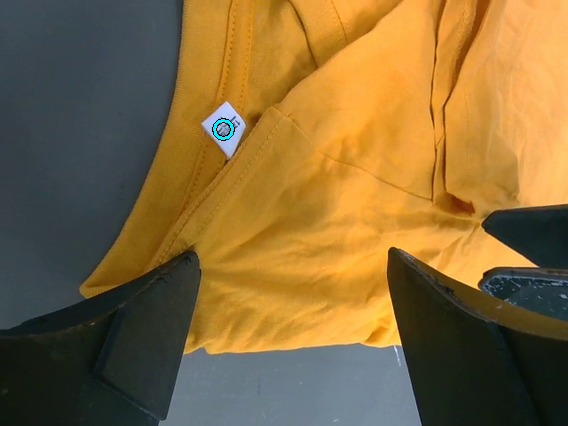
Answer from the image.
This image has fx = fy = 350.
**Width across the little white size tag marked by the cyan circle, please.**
about 13 millimeters

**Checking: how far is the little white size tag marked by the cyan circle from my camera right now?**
about 126 millimeters

